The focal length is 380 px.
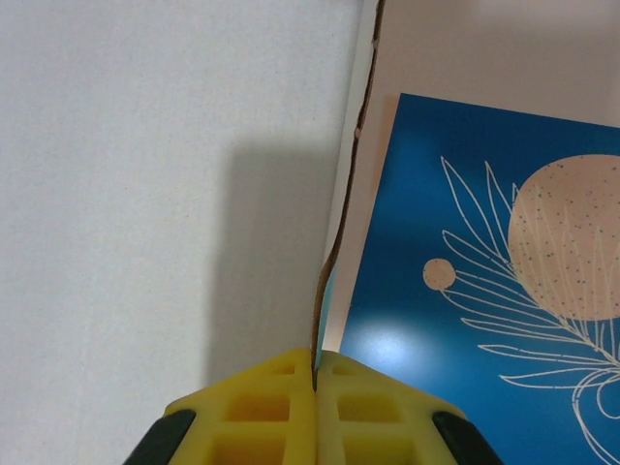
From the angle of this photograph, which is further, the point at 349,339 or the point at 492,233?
the point at 349,339

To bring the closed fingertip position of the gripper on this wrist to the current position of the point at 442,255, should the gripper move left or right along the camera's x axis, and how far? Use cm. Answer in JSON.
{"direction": "right", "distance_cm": 15.0}

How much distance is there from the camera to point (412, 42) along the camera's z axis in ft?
1.392

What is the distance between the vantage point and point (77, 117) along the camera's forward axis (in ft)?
0.586

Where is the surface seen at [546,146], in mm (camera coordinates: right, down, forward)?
(253, -91, 400)

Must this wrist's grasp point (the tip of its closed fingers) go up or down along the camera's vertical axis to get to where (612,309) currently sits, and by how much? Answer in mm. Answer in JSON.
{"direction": "down", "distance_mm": 47}

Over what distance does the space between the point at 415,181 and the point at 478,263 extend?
11.4 centimetres

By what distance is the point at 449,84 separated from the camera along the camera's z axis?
418 mm

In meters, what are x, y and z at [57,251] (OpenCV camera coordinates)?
(-0.123, 0.009, 0.186)

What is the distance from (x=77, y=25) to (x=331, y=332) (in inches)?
15.08

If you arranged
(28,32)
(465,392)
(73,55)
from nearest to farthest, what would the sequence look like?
(28,32) < (73,55) < (465,392)

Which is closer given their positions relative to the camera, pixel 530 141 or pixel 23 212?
pixel 23 212

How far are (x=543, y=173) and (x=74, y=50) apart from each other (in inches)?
16.75

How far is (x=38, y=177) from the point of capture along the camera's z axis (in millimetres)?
167

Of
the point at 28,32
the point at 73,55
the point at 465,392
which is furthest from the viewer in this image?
the point at 465,392

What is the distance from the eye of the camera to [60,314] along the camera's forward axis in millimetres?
197

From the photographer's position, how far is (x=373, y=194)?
44.1cm

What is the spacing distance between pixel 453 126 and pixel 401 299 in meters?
0.203

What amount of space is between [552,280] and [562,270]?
0.014m

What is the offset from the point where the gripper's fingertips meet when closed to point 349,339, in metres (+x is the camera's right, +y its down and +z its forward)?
(0.048, 0.094, 0.361)

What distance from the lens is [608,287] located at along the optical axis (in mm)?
393

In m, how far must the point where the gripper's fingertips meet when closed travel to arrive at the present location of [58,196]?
0.155

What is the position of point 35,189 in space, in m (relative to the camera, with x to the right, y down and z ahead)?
(-0.121, -0.019, 0.167)

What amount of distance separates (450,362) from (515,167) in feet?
0.749

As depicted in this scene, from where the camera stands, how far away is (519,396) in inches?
16.38

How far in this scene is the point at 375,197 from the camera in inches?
17.36

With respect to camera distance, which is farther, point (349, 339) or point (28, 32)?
point (349, 339)
